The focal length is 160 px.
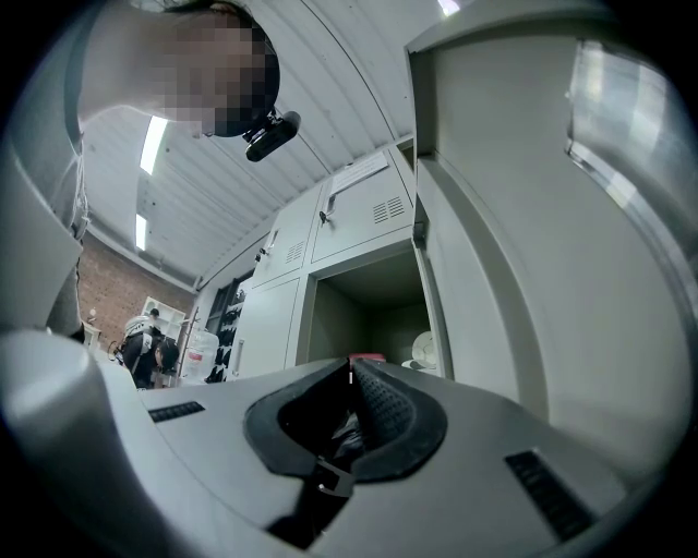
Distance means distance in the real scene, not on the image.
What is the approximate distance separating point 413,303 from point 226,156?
7.390 ft

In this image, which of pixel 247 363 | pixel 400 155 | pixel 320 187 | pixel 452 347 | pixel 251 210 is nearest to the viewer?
pixel 452 347

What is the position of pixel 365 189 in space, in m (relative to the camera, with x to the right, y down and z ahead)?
(0.043, -0.251, 0.434)

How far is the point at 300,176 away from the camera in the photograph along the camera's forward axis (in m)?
1.619

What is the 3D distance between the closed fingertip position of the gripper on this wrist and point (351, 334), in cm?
43.9

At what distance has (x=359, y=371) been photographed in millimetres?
94

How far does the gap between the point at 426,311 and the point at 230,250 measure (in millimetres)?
3362

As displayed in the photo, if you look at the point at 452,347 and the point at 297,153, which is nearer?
the point at 452,347

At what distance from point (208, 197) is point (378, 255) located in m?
2.655

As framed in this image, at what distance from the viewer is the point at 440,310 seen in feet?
0.666

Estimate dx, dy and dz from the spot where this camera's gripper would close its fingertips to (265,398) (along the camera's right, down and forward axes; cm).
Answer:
(-2.8, -0.4, -5.3)

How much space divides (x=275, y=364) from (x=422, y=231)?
0.382 metres

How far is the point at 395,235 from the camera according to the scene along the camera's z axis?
0.299m

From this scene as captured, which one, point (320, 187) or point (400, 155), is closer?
point (400, 155)

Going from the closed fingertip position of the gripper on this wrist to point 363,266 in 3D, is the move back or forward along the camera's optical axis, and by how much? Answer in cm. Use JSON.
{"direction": "forward", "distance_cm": 24.9}

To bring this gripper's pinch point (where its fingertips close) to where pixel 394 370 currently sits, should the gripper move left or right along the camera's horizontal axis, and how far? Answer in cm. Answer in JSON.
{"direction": "right", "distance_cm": 3.2}

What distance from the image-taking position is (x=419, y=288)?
0.491 meters

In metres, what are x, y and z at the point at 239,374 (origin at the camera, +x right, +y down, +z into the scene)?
(-0.303, 0.265, 0.359)

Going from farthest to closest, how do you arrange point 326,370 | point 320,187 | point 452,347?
point 320,187, point 452,347, point 326,370

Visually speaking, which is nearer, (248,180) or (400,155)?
(400,155)

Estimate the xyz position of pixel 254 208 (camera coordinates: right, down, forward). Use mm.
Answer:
(-1305, -930, 1957)

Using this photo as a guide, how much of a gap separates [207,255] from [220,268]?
482 millimetres

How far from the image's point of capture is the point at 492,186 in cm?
7.1

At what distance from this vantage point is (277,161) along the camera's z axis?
4.762ft

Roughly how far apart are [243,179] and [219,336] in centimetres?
255.5

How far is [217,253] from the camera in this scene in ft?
9.037

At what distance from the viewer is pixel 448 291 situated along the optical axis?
171mm
